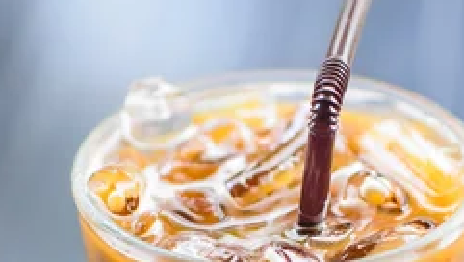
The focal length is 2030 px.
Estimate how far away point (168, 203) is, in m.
0.469
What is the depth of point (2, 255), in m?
0.670
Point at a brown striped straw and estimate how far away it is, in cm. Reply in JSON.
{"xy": [334, 95], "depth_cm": 43.0}
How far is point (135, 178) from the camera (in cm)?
47.6
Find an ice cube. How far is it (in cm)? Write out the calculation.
Position in the image: (416, 162)
Endpoints: (368, 130), (461, 191)
Apparent span = √((461 − 368)² + (191 − 130)²) = 111 px
True span ≈ 2.6 cm
Depth = focal length × true span ÷ apparent span = 2030 × 2.6 ÷ 111 = 47.5 cm
